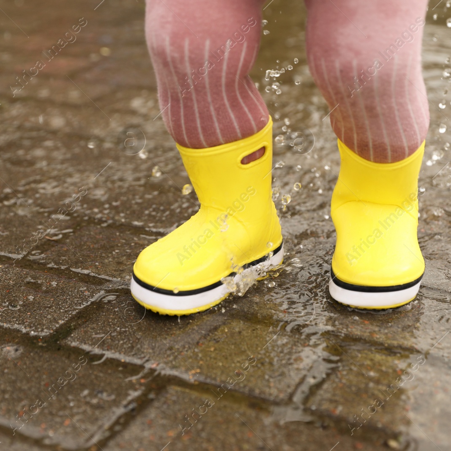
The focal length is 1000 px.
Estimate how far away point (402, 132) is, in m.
0.767
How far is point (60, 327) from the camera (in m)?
0.804
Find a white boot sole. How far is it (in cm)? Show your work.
Pixel: (198, 295)
Endpoints: (139, 303), (281, 263)
Size in the image = sqrt((281 - 139)^2 + (303 - 263)^2) = 148 px
Real size: about 12.0 cm
Depth = focal length * real size / size in the image = 1000 * 12.0 / 148 = 81.1 cm
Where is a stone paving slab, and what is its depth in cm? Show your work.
Pixel: (203, 343)
Endpoints: (77, 329), (319, 359)
Size in the image = sqrt((319 - 77)^2 + (359 - 329)^2) = 244 px
Real size: about 19.0 cm
Depth = focal length * real size / size in the image = 1000 * 19.0 / 244 = 77.9 cm
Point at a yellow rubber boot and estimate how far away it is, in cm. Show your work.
Pixel: (215, 231)
Endpoints: (165, 314), (271, 119)
Size in the image = sqrt((271 - 165)^2 + (314 - 119)^2) = 222 px
Real size: about 18.3 cm
Depth = focal length * real size / size in the image = 1000 * 18.3 / 222 = 82.4 cm
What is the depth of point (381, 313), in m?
0.806
